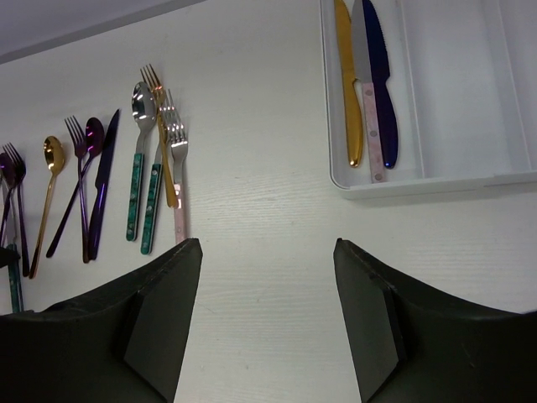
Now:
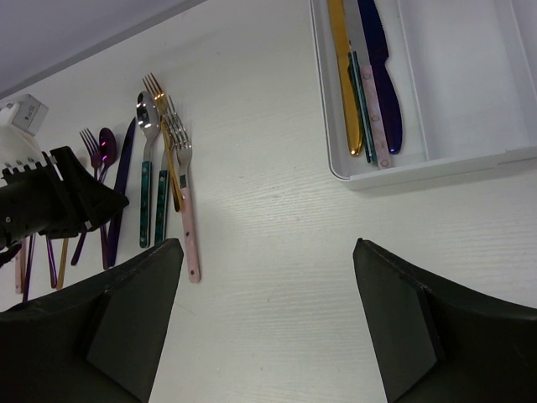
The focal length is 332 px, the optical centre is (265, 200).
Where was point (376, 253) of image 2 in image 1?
on the gripper
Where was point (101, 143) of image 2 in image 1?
[88, 133]
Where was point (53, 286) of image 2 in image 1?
[25, 277]
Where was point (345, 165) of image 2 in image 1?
[343, 175]
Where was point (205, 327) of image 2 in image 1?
[190, 324]
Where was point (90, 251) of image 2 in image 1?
[68, 243]
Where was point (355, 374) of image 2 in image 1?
[339, 375]
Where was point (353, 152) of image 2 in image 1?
[352, 162]
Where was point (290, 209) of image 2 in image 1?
[285, 213]
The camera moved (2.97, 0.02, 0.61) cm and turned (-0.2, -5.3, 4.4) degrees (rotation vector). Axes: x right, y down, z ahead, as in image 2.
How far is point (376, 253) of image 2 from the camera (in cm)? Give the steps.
In image 1: it moves with the camera, so can't triangulate
Depth ≈ 11.9 cm
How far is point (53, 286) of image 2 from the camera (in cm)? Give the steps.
In image 1: (25, 277)
Lens distortion: small
Corrected for the turn = (25, 277) rotated by (0.2, 5.3, -4.4) degrees = (75, 287)
Parallax in x = 75 - 53 = 22 px
Pixels from centre = 75 - 265 = -190 px
Depth = (focal length * move right - pixels from centre * move ahead) / parallax = (332 * 2.97 - (-190) * 0.61) / 22 = (986.04 - (-115.9)) / 22 = 1101.94 / 22 = 50.1 cm
